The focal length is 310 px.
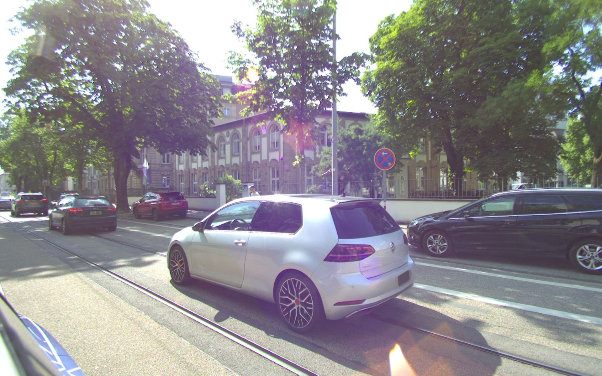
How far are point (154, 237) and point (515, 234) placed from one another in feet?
34.3

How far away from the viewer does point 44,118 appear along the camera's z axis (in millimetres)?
23981

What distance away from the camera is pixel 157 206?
680 inches

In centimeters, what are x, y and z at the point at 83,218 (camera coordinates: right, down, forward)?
(-754, 108, 1109)

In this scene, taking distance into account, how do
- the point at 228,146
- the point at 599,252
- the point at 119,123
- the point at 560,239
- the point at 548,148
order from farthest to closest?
the point at 228,146, the point at 119,123, the point at 548,148, the point at 560,239, the point at 599,252

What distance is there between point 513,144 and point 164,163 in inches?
1993

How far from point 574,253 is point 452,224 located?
2070 mm

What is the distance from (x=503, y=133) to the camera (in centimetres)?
1697

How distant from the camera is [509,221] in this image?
6.26 meters

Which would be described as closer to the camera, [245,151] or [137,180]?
[245,151]

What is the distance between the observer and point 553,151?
15.5m

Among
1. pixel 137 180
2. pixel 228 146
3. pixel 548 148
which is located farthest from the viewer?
pixel 137 180

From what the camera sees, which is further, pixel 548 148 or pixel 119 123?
pixel 119 123

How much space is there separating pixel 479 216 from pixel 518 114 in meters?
14.1

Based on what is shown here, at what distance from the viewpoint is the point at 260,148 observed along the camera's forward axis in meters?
28.0

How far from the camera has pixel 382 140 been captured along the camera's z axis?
63.4 ft

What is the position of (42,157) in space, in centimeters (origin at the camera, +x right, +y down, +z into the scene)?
(-3317, -369, 4082)

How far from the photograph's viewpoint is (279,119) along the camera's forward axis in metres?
10.5

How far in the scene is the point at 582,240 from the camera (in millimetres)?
5745

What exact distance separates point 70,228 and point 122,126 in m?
13.1

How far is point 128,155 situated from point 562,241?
24.9 meters

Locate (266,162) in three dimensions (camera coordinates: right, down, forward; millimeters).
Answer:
(-2653, -2119, 27445)

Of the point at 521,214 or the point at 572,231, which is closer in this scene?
the point at 572,231
